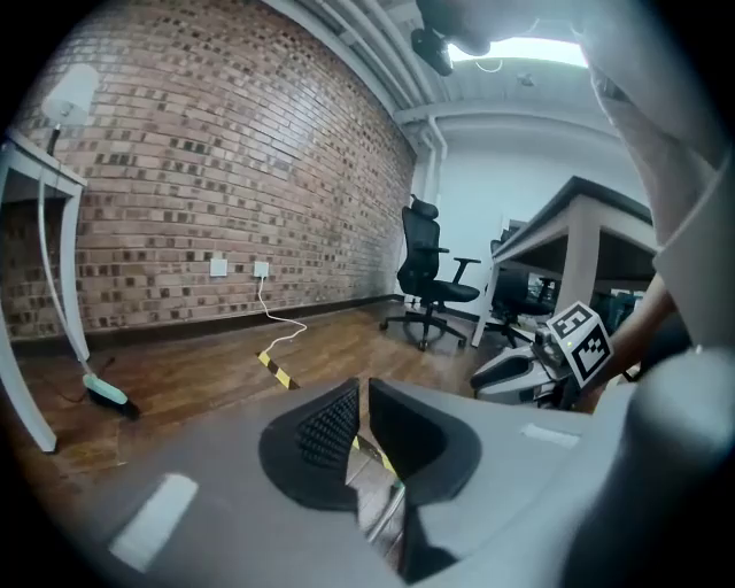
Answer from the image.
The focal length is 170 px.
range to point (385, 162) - 170 centimeters
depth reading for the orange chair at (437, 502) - Not in the image
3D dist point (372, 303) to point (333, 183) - 143 centimeters
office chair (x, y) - (434, 270)
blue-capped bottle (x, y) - Not found
